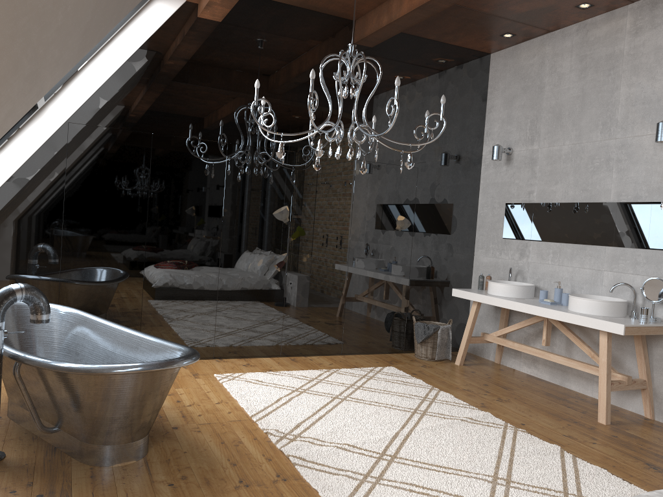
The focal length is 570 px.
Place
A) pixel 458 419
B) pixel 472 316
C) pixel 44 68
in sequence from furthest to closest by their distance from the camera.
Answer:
1. pixel 472 316
2. pixel 458 419
3. pixel 44 68

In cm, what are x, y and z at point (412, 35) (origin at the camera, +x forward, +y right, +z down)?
(598, 85, -222)

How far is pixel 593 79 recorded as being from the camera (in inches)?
202

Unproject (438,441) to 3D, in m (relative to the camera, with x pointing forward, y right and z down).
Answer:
(3.60, 0.67, 1.21)

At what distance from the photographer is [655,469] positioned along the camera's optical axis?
3445 millimetres

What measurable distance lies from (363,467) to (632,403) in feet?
8.85

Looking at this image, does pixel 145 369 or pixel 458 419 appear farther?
pixel 458 419

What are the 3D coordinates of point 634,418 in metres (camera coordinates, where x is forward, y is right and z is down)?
(4.45, 2.35, 1.32)

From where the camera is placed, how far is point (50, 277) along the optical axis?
4706 millimetres

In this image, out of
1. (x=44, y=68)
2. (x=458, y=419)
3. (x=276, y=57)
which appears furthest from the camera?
(x=276, y=57)

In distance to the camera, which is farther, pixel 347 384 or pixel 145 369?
pixel 347 384

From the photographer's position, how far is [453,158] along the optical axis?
6.30 metres

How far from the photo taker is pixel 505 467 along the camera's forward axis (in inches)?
129

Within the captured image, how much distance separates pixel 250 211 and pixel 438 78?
2528 mm

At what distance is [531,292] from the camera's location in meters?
5.42

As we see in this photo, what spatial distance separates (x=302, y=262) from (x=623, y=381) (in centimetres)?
294

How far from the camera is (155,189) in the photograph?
197 inches

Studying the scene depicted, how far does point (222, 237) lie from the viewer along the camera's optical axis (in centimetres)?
528

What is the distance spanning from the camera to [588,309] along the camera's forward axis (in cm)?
451

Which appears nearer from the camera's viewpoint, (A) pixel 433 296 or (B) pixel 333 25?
(B) pixel 333 25

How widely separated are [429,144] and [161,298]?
3180 mm

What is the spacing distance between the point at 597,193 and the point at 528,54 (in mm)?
1756

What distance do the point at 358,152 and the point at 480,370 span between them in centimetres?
266
